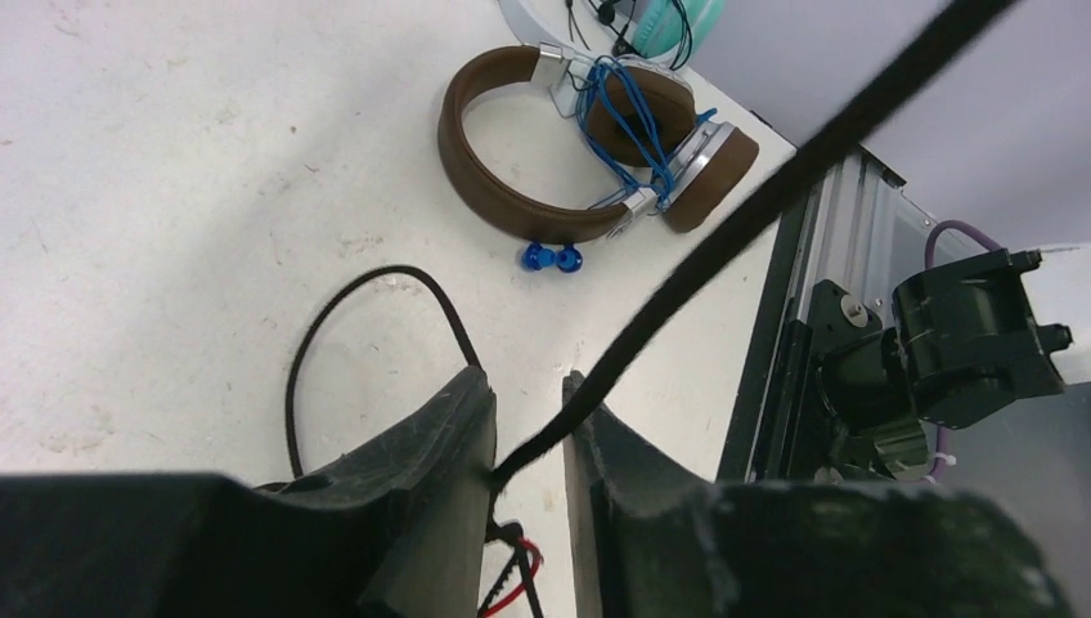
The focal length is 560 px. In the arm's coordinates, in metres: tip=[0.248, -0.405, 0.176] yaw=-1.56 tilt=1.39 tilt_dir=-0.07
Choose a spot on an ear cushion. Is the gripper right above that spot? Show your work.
Ear cushion: pixel (721, 174)
Where the gripper would land: (405, 485)
Error right in the image ≈ 0.175 m
Error up in the image ≈ 0.211 m
Image right, in the arm's axes = (cos(yaw), sin(yaw)) = (cos(-1.56), sin(-1.56)) = (0.011, -1.000)
Image up, in the arm's axes = (-sin(yaw), cos(yaw)) = (1.000, 0.011)
Move = error right · image right + error up · image up = 0.175 · (0.011, -1.000) + 0.211 · (1.000, 0.011) = (0.213, -0.173) m
Goal = tip + move = (0.248, -0.405) + (0.213, -0.173) = (0.461, -0.578) m
Distance to move = √(0.213² + (-0.173)²) = 0.274 m
Lined up (within 0.02 m)? 0.274 ≥ 0.02, so no
